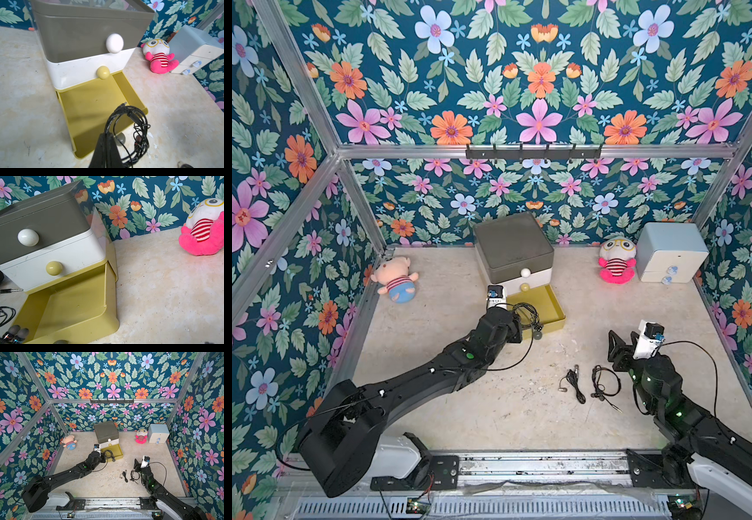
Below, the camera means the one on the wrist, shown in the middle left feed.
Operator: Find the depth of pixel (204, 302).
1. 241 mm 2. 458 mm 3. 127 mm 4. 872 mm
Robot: 1
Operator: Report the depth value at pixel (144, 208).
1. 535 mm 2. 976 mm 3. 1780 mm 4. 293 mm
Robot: 1
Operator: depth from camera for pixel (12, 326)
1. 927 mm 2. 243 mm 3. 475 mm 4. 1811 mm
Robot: 2
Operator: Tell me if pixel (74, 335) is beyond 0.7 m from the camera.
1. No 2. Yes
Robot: 1
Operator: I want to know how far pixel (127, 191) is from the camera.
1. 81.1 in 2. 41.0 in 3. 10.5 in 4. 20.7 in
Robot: 4
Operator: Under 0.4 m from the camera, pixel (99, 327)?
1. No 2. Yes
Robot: 2
